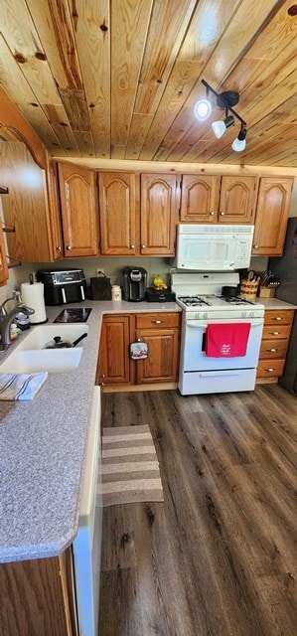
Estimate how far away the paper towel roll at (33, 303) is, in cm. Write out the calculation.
Endpoints: (29, 283), (34, 324)
Physical span ≈ 30.3 cm
Apparent span = √((34 - 29)² + (324 - 283)²) = 41 px
Focal length ≈ 280 px
Depth = focal length × physical span / apparent span = 280 × 30.3 / 41 = 206.9 cm
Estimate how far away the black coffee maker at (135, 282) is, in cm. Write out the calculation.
Endpoints: (134, 266), (134, 302)
Physical span ≈ 36.0 cm
Apparent span = 302 - 266 = 36 px
Depth = focal length × physical span / apparent span = 280 × 36.0 / 36 = 280.0 cm
